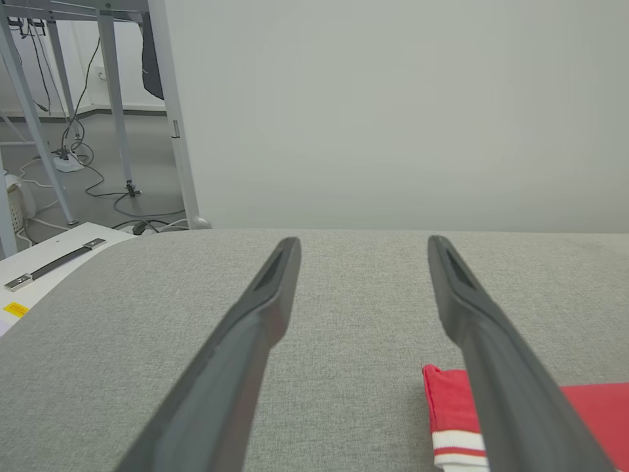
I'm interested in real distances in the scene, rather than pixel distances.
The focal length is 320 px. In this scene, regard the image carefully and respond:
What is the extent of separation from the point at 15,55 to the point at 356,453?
4.269ft

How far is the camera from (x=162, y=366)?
0.254 metres

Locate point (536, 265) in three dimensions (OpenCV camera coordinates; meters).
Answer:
(0.270, 0.036, 0.361)

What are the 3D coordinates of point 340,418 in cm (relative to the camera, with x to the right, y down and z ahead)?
(1.8, 12.1, 21.4)

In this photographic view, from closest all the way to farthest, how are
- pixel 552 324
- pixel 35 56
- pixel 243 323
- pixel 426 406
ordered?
pixel 243 323, pixel 426 406, pixel 552 324, pixel 35 56

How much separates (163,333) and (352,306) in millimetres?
162

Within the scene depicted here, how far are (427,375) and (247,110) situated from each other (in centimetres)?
52.2

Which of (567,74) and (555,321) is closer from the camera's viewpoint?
(555,321)

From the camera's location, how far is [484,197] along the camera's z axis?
615 mm

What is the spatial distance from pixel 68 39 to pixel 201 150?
2.339 m

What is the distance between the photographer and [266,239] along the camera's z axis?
0.421 meters

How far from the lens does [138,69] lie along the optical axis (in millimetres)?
2284

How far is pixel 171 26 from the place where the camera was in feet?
1.727

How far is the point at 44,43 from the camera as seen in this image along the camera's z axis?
1.850 m

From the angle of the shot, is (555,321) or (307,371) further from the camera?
(555,321)

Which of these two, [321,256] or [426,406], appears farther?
[321,256]

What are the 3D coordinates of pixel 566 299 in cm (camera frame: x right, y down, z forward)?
(26.2, 6.7, 30.4)

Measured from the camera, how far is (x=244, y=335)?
76 millimetres

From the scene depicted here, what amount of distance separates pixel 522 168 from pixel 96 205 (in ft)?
4.481

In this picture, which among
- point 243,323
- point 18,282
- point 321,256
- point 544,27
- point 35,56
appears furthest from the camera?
point 35,56

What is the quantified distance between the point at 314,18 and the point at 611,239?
1.902 feet

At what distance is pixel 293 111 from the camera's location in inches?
22.53

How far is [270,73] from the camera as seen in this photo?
0.544m
